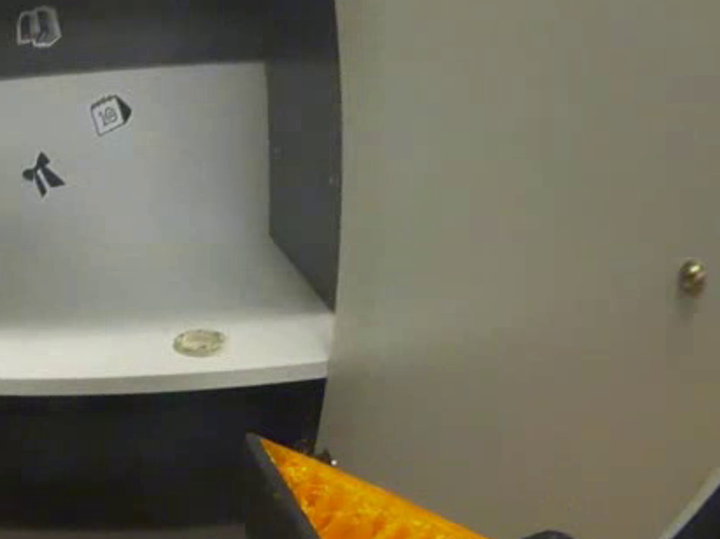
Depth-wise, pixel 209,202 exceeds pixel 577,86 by 12.8 in.
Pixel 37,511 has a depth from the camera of 14.7 in.
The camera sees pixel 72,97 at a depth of 16.8 in.
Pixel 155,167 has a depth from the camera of 19.0 in.
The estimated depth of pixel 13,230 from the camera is 17.8 in.
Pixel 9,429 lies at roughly 18.3 in from the camera.
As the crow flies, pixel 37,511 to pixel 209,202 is 14.2 in.
